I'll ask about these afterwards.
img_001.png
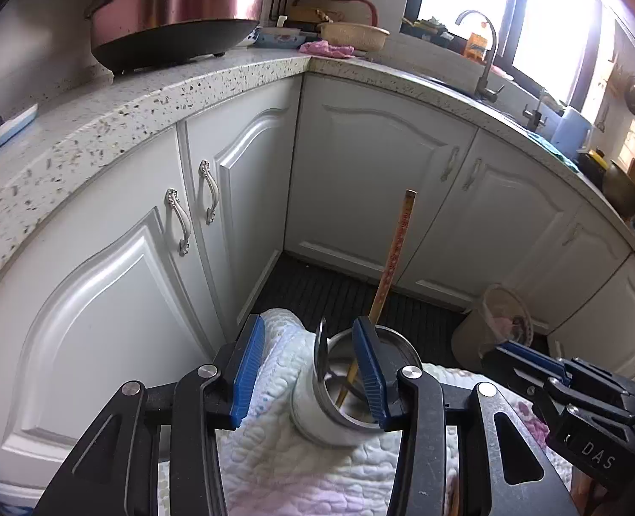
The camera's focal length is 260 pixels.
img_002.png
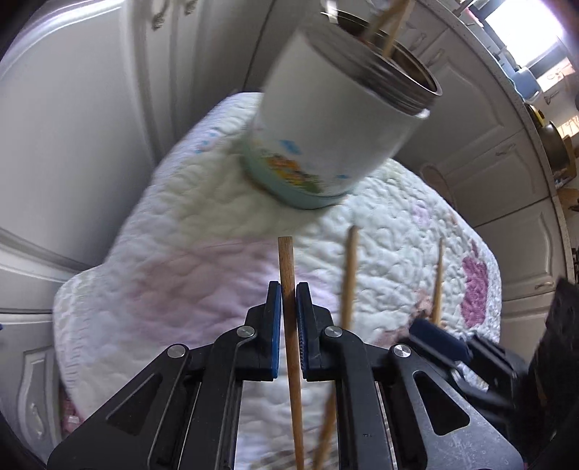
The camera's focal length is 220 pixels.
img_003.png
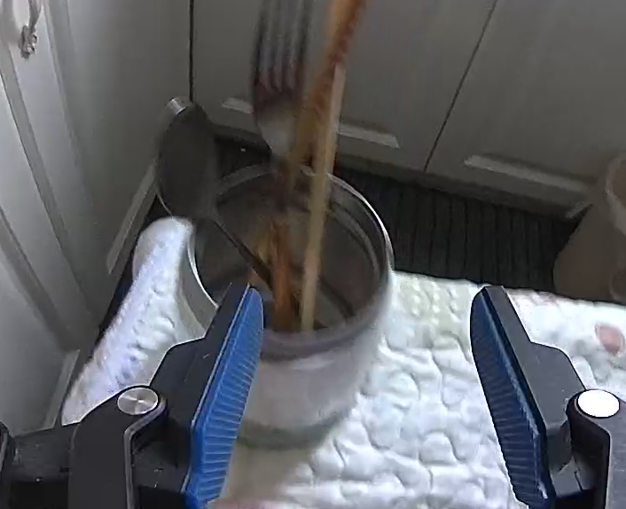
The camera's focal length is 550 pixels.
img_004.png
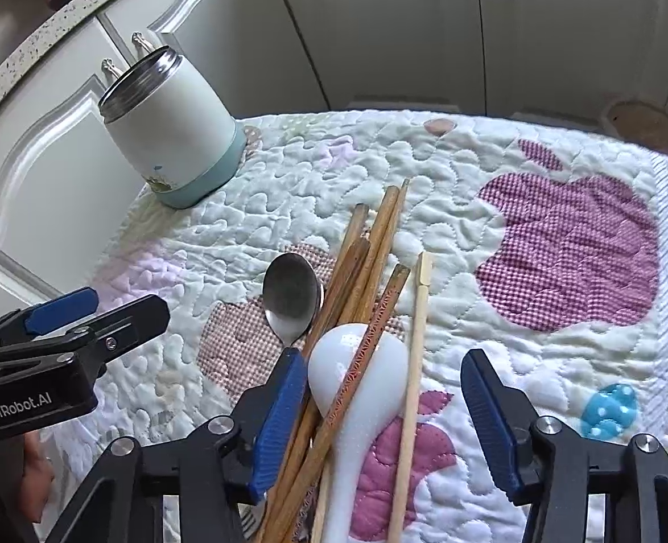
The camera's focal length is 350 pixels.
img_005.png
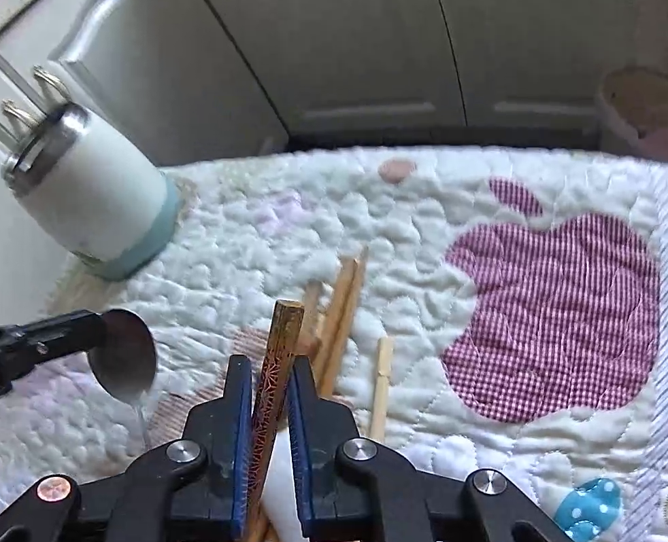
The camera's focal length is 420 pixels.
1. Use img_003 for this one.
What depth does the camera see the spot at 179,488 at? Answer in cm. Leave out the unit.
7.2
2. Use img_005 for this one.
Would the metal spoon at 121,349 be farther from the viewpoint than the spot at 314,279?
No.
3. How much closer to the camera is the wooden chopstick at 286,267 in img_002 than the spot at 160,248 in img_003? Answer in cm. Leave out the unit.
24.2
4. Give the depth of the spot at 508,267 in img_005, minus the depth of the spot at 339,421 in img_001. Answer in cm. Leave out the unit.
5.8
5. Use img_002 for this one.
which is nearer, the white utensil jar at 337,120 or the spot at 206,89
white utensil jar at 337,120
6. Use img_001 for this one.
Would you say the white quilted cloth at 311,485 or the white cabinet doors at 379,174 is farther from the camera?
white cabinet doors
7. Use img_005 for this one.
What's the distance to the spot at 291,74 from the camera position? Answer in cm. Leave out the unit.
86.9
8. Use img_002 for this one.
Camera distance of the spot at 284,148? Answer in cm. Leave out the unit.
12.5
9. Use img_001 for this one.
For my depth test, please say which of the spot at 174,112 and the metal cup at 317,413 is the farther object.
spot at 174,112
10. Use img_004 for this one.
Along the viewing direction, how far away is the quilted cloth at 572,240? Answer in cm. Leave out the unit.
17.2
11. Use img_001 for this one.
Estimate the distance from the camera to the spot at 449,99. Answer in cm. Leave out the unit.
46.1
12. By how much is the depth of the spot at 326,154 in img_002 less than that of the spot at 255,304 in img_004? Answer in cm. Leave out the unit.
10.5
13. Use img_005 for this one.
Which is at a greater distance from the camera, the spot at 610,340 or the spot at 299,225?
spot at 299,225
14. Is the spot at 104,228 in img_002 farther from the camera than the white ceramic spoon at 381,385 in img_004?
Yes.
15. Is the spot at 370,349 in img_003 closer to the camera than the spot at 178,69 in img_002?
Yes.
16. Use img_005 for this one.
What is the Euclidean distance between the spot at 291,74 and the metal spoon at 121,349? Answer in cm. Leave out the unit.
83.5
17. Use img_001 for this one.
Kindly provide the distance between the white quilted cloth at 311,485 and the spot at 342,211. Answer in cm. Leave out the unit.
73.1
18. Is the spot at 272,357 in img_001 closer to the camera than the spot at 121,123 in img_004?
No.
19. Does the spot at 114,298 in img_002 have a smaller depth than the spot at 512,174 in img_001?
Yes.
